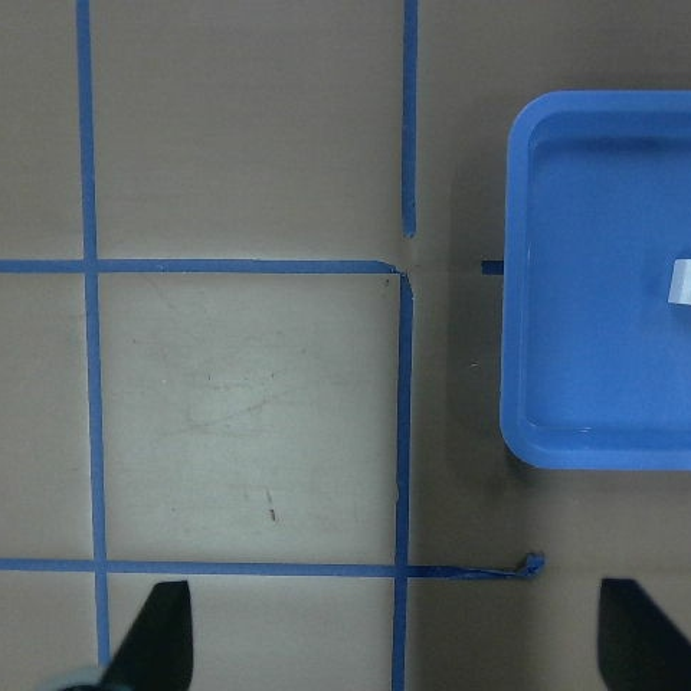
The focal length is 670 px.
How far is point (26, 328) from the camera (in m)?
0.518
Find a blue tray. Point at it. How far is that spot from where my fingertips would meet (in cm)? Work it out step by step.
Where the fingertips would meet: at (398, 587), depth ≈ 16.0 cm
Blue tray: at (632, 180), depth ≈ 49.2 cm
Ahead = object depth - fingertip depth = 49.2 - 16.0 = 33.2 cm
Right of the fingertips ≈ 19.9 cm
Down from the fingertips ≈ -18.1 cm
Total distance = √(ahead² + right² + down²) = √(33.2² + 19.9² + (-18.1)²) = 42.7 cm
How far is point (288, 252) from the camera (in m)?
0.507
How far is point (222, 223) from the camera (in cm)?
50.6
